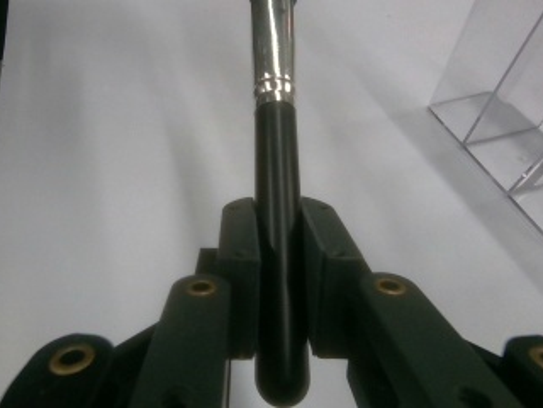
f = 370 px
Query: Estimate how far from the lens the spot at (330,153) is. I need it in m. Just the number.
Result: 0.238
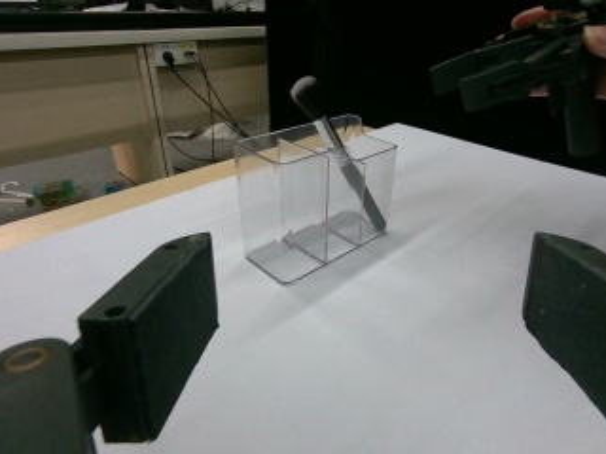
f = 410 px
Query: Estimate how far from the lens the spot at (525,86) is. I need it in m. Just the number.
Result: 0.270
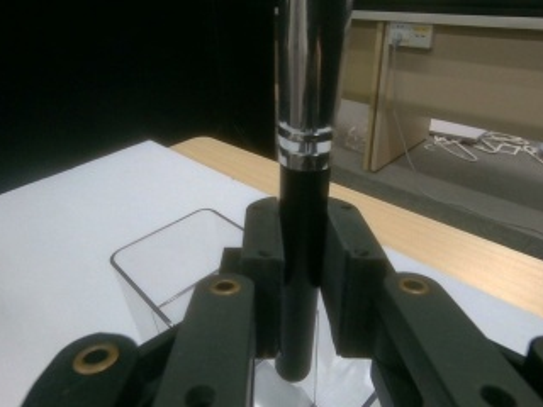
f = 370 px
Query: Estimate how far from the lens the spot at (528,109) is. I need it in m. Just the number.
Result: 1.317
